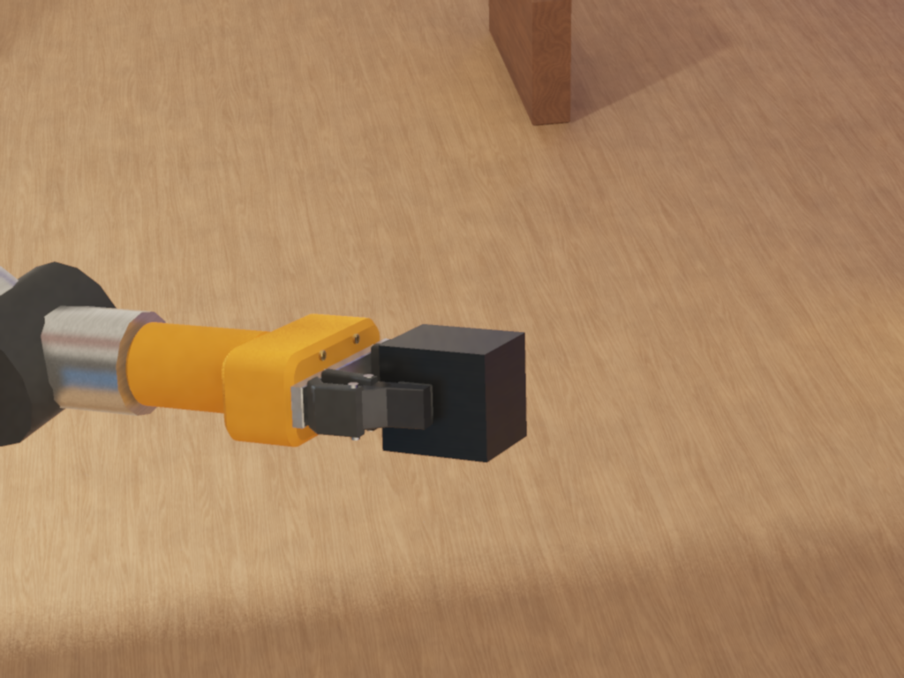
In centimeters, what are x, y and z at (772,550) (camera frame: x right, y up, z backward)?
(37.9, -25.0, -229.8)

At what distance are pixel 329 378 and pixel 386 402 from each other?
1.25 inches

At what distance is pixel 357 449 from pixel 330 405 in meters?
1.647

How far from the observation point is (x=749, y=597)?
7.299ft

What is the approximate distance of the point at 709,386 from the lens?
260.5 centimetres

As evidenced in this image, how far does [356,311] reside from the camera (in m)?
2.796

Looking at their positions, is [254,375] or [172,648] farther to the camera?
[172,648]

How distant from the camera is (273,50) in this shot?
3.619 metres

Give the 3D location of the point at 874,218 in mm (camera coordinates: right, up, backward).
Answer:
(653, 186, -3000)

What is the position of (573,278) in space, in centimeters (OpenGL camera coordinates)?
(17.9, 8.9, -286.3)

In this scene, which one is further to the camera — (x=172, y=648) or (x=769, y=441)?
(x=769, y=441)

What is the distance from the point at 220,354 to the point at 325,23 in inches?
113.53

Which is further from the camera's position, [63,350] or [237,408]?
[63,350]

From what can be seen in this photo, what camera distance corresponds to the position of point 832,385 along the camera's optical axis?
2600mm

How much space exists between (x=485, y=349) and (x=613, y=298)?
1964 millimetres

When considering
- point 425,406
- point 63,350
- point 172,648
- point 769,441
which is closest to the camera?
point 425,406

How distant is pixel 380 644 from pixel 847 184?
1.309 meters

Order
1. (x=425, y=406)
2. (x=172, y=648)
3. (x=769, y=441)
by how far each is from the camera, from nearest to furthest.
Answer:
(x=425, y=406) < (x=172, y=648) < (x=769, y=441)

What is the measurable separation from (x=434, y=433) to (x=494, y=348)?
47mm

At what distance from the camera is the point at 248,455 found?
2492 millimetres

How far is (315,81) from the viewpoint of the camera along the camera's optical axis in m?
3.494

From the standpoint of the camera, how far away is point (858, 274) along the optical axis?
2854mm

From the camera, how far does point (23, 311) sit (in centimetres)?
95.3
